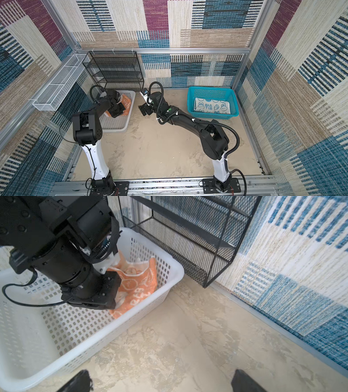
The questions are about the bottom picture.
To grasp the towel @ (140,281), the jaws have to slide left.
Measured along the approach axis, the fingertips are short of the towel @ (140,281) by 324 mm.
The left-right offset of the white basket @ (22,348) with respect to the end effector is 237 mm to the left.
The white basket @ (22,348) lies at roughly 253 mm from the camera.
